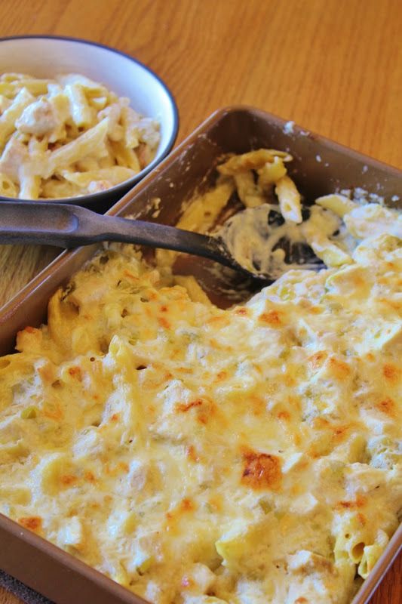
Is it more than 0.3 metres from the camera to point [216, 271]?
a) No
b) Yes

b) Yes

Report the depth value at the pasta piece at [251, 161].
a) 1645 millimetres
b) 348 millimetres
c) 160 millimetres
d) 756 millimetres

d) 756 millimetres

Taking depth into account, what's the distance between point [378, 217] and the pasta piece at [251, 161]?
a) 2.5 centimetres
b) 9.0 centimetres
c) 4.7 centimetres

b) 9.0 centimetres

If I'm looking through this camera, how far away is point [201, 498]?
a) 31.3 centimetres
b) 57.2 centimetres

b) 57.2 centimetres

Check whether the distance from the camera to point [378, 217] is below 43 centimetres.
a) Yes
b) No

b) No

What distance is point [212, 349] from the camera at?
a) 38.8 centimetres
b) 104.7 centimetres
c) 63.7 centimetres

c) 63.7 centimetres

